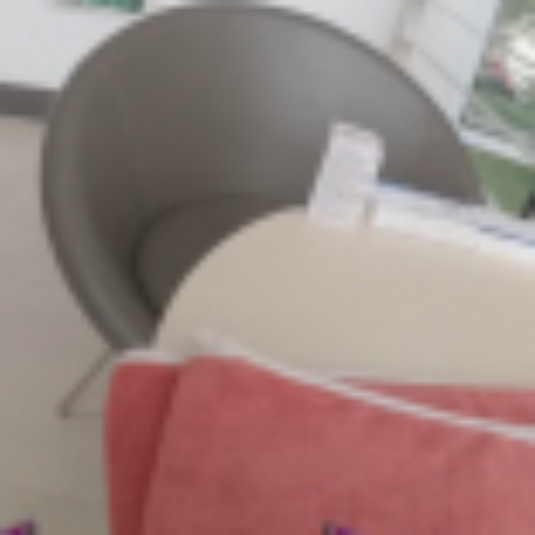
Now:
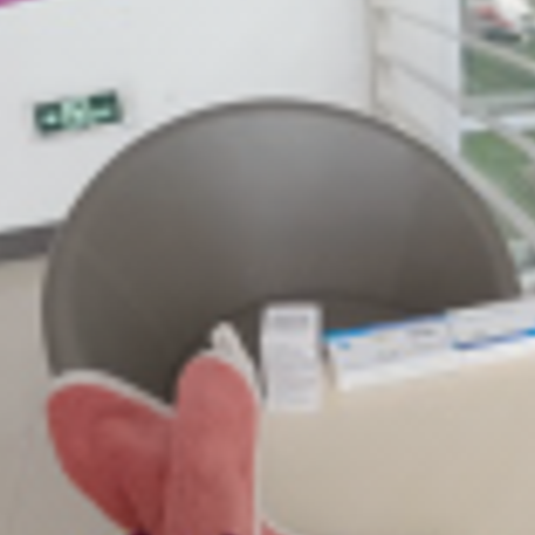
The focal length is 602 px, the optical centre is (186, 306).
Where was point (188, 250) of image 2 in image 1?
[197, 119]
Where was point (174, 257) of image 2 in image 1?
[183, 120]
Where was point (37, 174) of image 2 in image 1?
[42, 37]
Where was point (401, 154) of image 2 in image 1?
[417, 108]
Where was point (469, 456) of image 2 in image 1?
[484, 310]
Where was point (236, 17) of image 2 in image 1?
out of view
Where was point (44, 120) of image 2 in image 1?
out of view
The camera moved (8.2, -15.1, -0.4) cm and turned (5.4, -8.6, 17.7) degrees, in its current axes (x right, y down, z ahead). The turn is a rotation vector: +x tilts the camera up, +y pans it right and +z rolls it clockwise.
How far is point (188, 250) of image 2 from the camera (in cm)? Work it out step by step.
In image 1: (197, 119)
Lens distortion: too large to triangulate
Depth ~ 105.3 cm
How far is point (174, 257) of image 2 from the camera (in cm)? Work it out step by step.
In image 1: (183, 120)
Lens distortion: too large to triangulate
Depth ~ 104.5 cm
